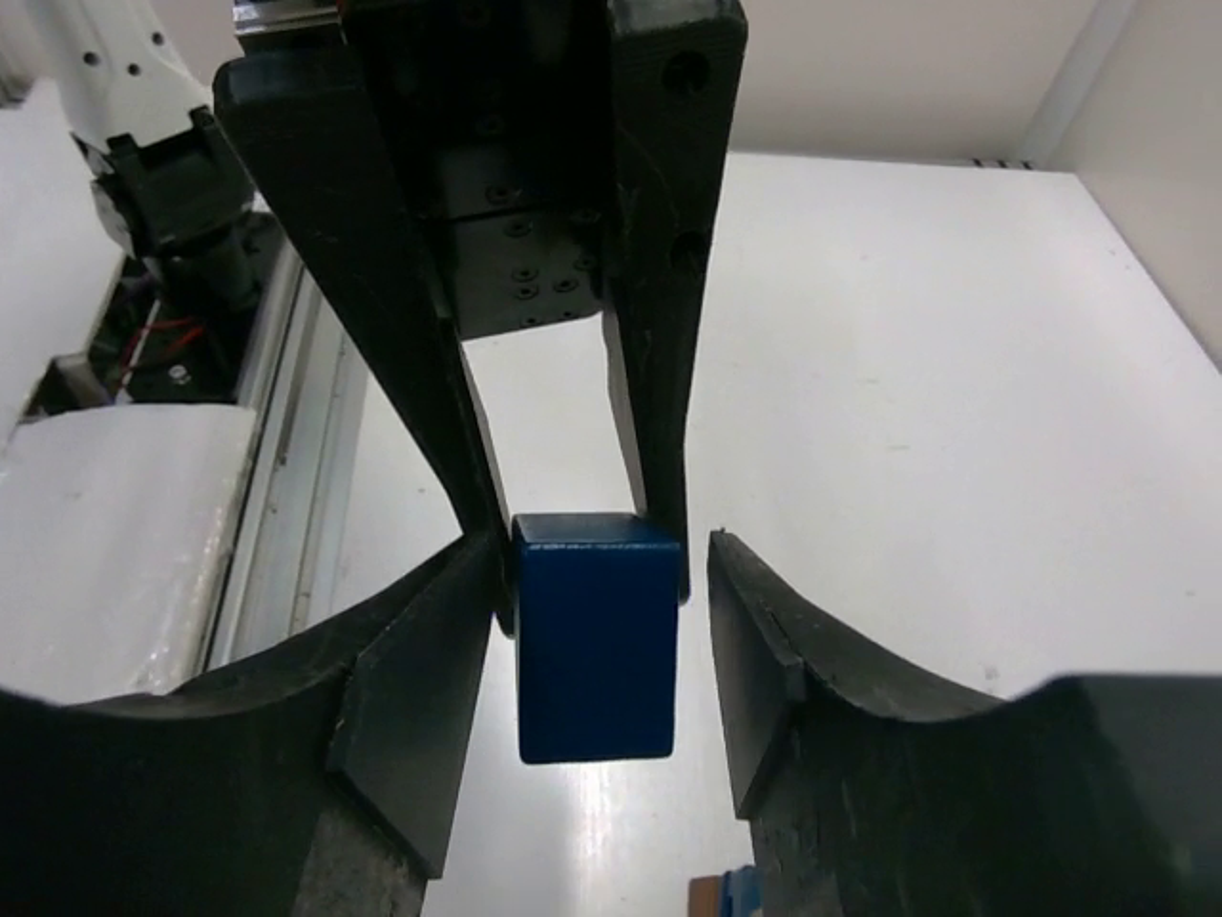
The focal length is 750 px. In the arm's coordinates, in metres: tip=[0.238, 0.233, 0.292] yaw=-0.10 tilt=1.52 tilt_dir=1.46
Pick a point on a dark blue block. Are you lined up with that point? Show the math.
Dark blue block: pixel (596, 574)
Going straight down, the gripper lands at: (598, 549)
Offset right in the image ≈ 0.000 m
Offset up in the image ≈ -0.009 m
Image right, in the arm's axes = (cos(yaw), sin(yaw)) = (cos(-0.10), sin(-0.10)) = (0.995, -0.100)
Image up, in the arm's axes = (-sin(yaw), cos(yaw)) = (0.100, 0.995)
Move = offset right × image right + offset up × image up = 0.000 × (0.995, -0.100) + (-0.009) × (0.100, 0.995) = (-0.001, -0.009) m
Target = tip + move = (0.238, 0.233) + (-0.001, -0.009) = (0.237, 0.224) m
Distance to move = √((-0.001)² + (-0.009)²) = 0.009 m
Lined up (within 0.02 m)? 0.009 < 0.02, so yes
